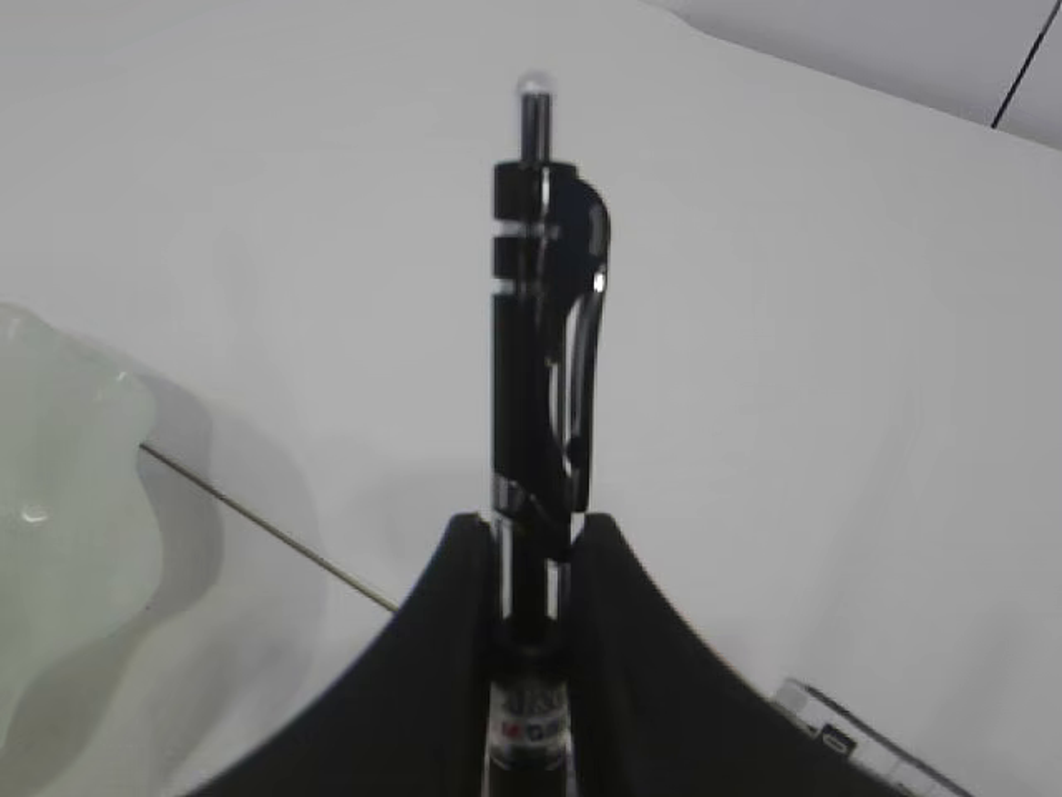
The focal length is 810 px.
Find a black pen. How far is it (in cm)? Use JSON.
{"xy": [551, 244], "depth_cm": 10.5}
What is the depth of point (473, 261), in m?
0.45
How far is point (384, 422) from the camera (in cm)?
35.7
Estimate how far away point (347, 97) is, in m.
0.56
